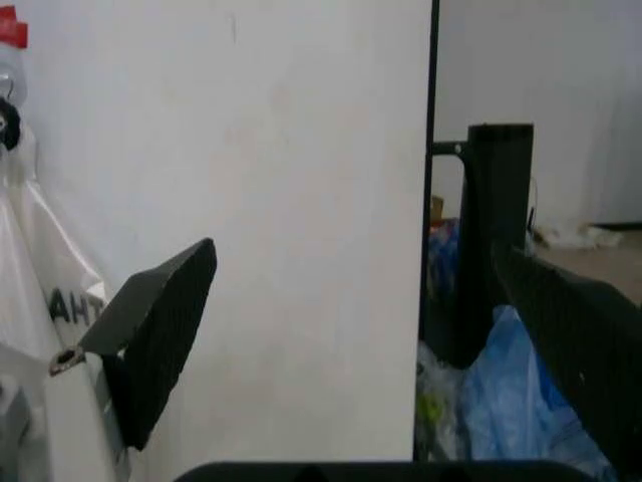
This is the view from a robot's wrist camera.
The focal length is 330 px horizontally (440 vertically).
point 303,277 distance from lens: 44.7 centimeters
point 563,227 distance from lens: 225.9 centimeters
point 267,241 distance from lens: 43.3 centimeters
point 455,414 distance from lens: 70.2 centimeters
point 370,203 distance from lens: 44.1 centimeters
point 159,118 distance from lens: 39.5 centimeters
